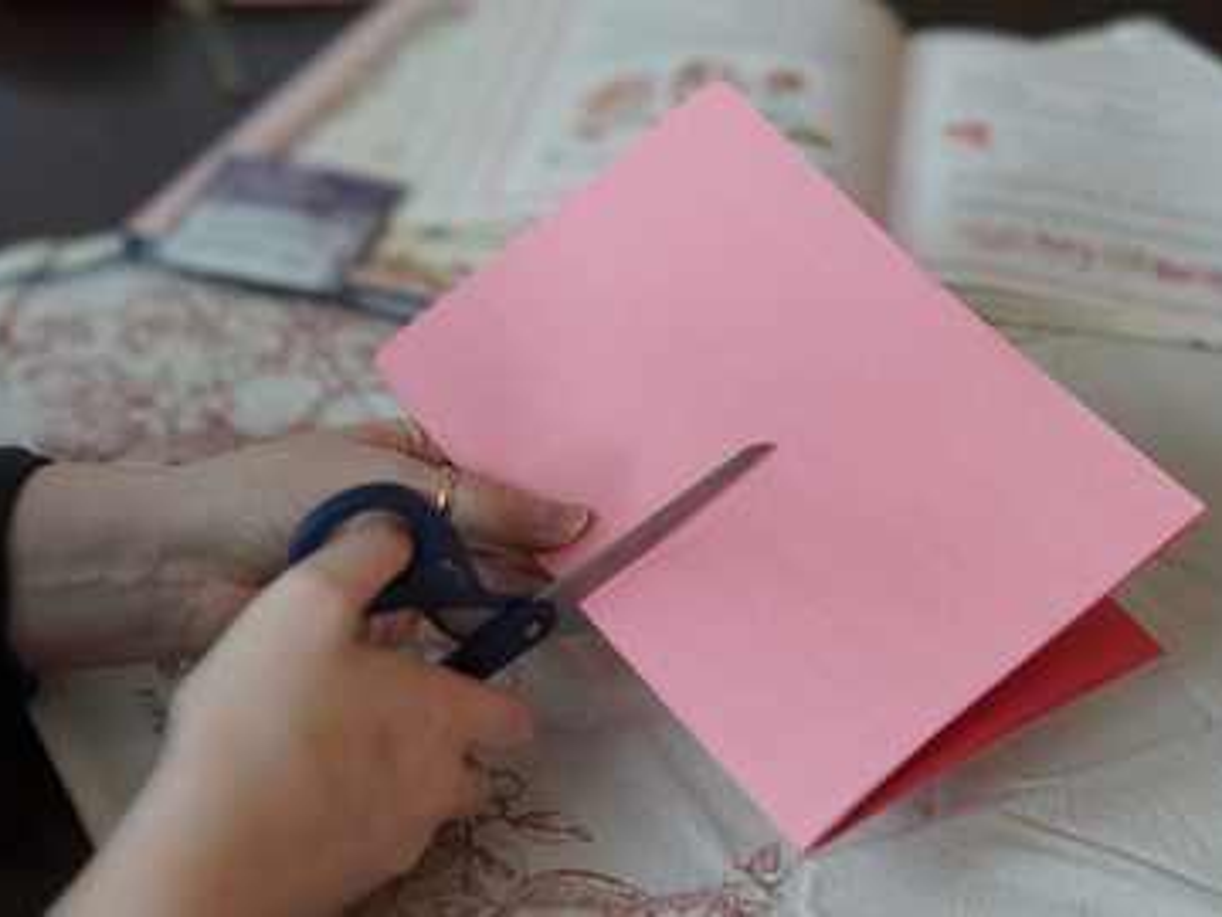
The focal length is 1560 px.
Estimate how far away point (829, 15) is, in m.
0.752
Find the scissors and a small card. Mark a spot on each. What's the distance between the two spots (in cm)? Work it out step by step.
Scissors: pixel (463, 585), depth ~ 42.4 cm
Small card: pixel (280, 225), depth ~ 71.5 cm
Difference across the image ~ 18.0 cm
Depth difference = 71.5 - 42.4 = 29.1 cm
Total distance = sqrt(difference across the image**2 + depth difference**2) = sqrt(18.0**2 + 29.1**2) = 34.2 cm
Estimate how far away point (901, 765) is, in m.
0.410
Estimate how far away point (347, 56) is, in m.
0.832
